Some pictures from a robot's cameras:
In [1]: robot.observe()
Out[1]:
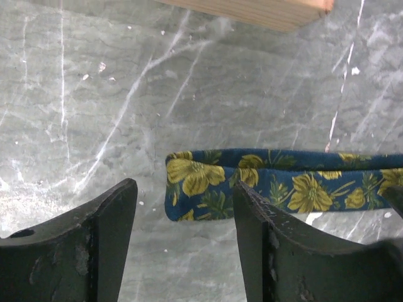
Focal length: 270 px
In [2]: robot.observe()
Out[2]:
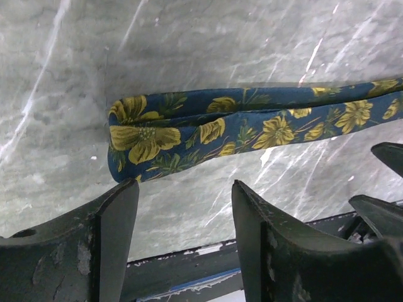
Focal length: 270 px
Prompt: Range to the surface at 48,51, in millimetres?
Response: Approximately 126 mm.

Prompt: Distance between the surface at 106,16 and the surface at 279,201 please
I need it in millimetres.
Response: Approximately 252 mm.

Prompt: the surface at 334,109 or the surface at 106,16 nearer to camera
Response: The surface at 106,16.

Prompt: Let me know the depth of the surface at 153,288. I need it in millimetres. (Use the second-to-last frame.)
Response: Approximately 218 mm.

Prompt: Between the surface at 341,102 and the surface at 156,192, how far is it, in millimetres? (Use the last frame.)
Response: Approximately 176 mm.

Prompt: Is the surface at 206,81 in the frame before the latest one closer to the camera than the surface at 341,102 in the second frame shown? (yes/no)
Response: Yes.

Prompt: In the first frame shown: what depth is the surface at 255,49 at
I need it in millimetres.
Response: Approximately 210 mm.

